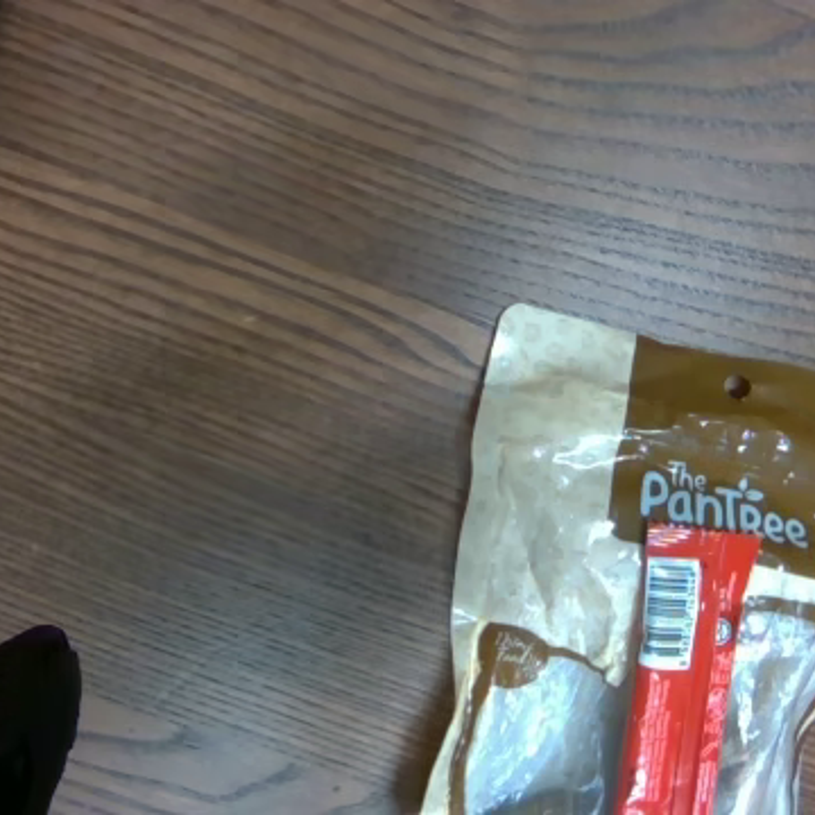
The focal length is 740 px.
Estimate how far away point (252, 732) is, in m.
0.249
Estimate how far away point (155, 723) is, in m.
0.248
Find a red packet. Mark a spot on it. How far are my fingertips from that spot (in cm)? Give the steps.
Where the fingertips would meet: pixel (449, 669), depth ≈ 9.5 cm
Red packet: pixel (698, 558), depth ≈ 21.3 cm
Ahead = object depth - fingertip depth = 21.3 - 9.5 = 11.8 cm
Right of the fingertips ≈ 7.1 cm
Down from the fingertips ≈ 1.0 cm
Straight-line distance = √(ahead² + right² + down²) = √(11.8² + 7.1² + 1.0²) = 13.8 cm
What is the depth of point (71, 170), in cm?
22.3
